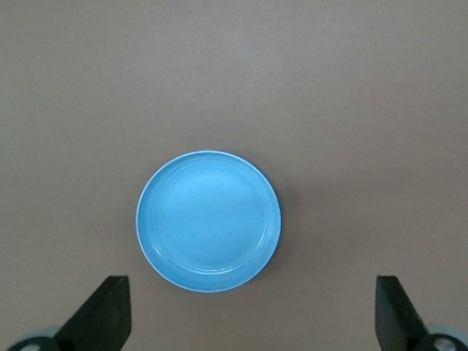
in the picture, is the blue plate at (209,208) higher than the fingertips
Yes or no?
yes
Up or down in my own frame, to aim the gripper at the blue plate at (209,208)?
down
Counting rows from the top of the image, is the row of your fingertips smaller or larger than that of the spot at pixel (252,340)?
smaller
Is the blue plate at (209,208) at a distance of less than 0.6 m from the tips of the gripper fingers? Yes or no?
yes
